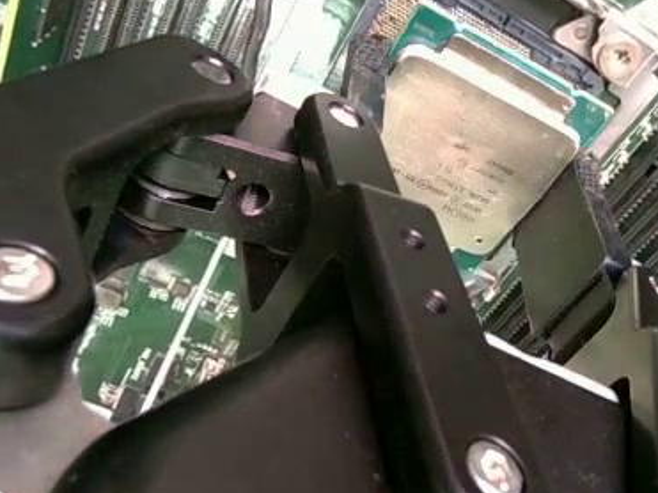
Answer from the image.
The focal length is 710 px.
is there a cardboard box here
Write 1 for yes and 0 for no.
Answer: 0
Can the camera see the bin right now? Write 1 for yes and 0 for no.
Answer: 0
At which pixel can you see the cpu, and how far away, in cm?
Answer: (474,148), 14.7 cm
